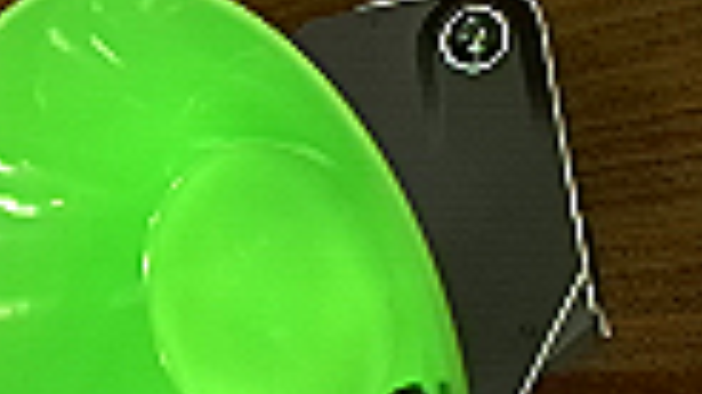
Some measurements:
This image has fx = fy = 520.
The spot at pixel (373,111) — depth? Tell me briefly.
The spot at pixel (373,111) sits 0.482 m from the camera.
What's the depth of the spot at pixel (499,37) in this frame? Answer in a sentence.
The scene depth at the spot at pixel (499,37) is 0.451 m.
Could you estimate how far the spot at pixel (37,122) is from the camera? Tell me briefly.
The spot at pixel (37,122) sits 0.160 m from the camera.
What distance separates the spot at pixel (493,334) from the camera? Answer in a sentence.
The spot at pixel (493,334) appears at a camera distance of 0.413 m.
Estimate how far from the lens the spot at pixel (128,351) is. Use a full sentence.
The camera's distance to the spot at pixel (128,351) comes out to 0.179 m.
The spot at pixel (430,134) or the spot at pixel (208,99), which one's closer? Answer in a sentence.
Of the spot at pixel (208,99) and the spot at pixel (430,134), the one in front from the camera's view is the spot at pixel (208,99).
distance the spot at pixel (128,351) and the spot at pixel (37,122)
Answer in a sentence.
As the crow flies, the spot at pixel (128,351) to the spot at pixel (37,122) is 0.082 m.
